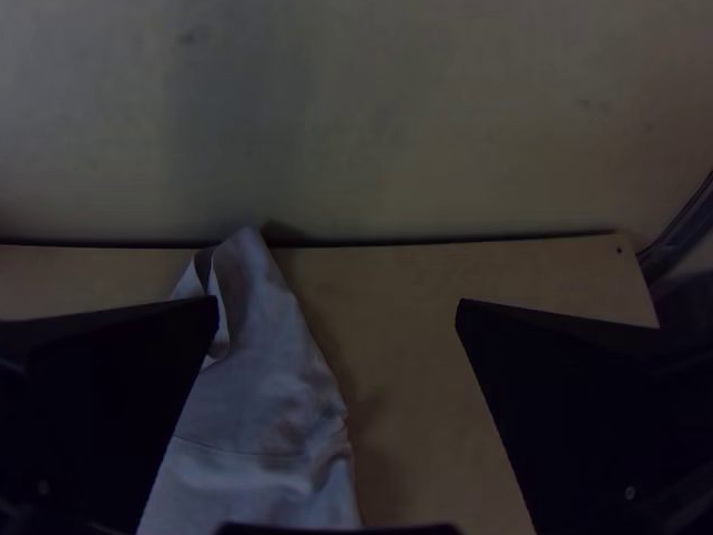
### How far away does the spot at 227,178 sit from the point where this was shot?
Approx. 265 mm.

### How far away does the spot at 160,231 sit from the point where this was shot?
Approx. 314 mm.

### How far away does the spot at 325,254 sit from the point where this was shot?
Approx. 315 mm.

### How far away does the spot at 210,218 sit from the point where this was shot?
Approx. 302 mm.

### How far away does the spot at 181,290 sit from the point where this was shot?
Approx. 289 mm.

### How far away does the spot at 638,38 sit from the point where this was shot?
Approx. 162 mm.

